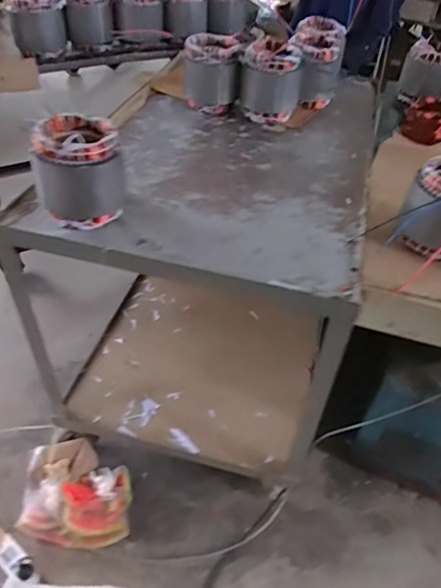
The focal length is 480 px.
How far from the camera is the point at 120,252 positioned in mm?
854

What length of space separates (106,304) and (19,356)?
0.352 meters

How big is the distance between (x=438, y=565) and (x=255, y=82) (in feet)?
4.718

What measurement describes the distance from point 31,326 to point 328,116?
3.369 ft

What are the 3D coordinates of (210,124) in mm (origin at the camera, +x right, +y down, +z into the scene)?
(-29, -478, 1366)

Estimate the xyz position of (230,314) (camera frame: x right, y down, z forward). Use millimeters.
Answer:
(36, 70, 1650)

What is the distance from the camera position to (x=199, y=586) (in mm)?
1245

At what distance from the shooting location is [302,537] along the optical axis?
1345 mm

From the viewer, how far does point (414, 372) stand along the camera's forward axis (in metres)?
1.268

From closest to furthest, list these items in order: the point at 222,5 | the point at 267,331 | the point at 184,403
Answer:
the point at 184,403, the point at 267,331, the point at 222,5

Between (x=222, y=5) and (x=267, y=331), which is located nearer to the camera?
(x=267, y=331)

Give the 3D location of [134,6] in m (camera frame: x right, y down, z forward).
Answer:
(-0.285, -0.957, 1.625)

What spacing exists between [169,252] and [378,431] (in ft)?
2.860

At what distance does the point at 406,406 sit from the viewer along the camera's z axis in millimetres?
1236

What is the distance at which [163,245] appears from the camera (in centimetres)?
89.2

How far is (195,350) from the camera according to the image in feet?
5.292

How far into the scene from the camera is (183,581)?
4.120 ft

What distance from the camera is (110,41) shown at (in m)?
1.703

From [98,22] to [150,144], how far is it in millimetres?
713

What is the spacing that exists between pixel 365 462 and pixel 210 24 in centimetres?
168.6

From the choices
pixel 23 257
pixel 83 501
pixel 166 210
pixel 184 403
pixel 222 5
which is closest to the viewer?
pixel 166 210

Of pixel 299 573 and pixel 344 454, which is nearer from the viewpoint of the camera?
pixel 299 573

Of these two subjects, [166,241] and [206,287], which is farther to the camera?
[206,287]
